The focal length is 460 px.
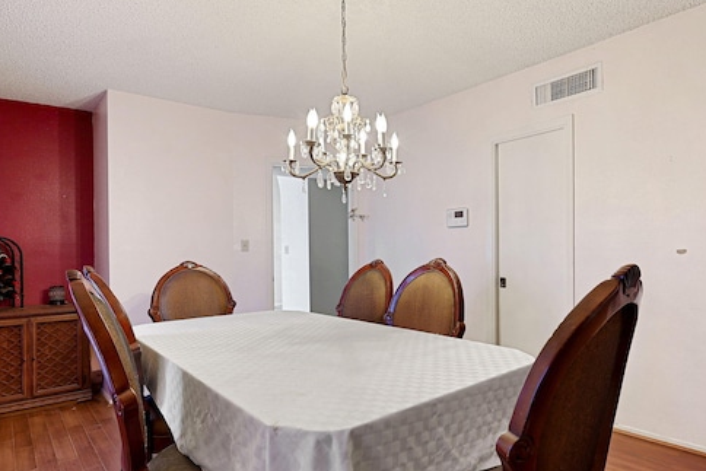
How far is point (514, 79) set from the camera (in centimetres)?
335

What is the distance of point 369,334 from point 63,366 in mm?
2869

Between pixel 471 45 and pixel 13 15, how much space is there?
2.55m

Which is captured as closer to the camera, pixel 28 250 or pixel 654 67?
pixel 654 67

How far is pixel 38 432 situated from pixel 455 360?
9.71 feet

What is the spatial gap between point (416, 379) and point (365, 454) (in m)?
0.37

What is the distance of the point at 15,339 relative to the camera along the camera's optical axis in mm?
3570

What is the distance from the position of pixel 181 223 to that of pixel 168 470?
3001 millimetres

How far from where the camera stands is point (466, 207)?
3.72m

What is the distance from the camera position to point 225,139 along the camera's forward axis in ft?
14.4

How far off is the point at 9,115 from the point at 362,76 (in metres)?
2.93

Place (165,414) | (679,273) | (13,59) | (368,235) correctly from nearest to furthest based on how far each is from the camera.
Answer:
1. (165,414)
2. (679,273)
3. (13,59)
4. (368,235)

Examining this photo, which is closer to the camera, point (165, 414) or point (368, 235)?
point (165, 414)

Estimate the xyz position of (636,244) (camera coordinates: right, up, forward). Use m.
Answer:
(1.71, -0.05, 2.59)

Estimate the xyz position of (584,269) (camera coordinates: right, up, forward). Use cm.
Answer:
(152, -22, 286)

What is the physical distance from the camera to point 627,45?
105 inches

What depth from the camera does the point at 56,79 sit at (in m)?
3.60

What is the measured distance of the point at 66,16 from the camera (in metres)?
2.65

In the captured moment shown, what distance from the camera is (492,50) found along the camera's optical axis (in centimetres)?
297

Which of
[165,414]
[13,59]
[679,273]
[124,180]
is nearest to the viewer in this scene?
[165,414]

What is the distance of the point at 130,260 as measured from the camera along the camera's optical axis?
388cm

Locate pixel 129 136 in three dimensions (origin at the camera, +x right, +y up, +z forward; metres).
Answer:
(-1.78, 0.79, 3.91)

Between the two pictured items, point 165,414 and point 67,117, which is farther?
point 67,117
